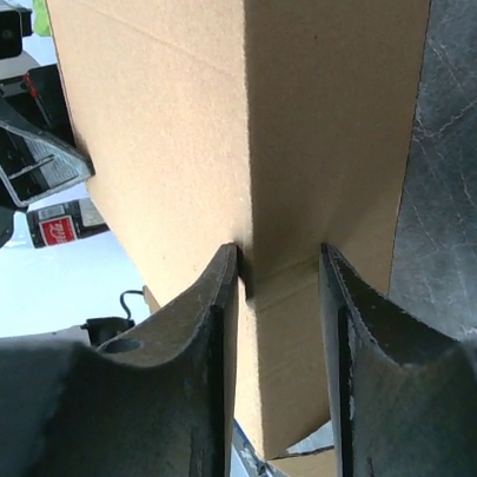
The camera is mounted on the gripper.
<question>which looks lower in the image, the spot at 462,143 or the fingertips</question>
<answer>the fingertips</answer>
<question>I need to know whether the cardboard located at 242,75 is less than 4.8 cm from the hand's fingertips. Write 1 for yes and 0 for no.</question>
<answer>0</answer>
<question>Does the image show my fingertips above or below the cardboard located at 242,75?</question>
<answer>below</answer>
